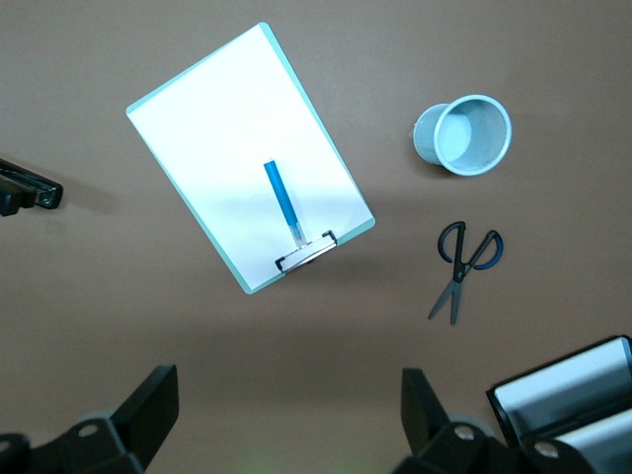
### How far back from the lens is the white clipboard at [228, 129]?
About 0.518 metres.

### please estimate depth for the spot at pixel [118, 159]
Estimated at 0.525 metres.

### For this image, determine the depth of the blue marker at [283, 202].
0.533 metres, roughly.

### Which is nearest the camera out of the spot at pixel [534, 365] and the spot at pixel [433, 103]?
I'd say the spot at pixel [433, 103].

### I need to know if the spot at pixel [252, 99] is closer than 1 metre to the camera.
yes

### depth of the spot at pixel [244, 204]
Maybe 0.543 metres.

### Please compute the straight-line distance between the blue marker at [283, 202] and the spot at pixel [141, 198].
Looks like 0.203 metres.

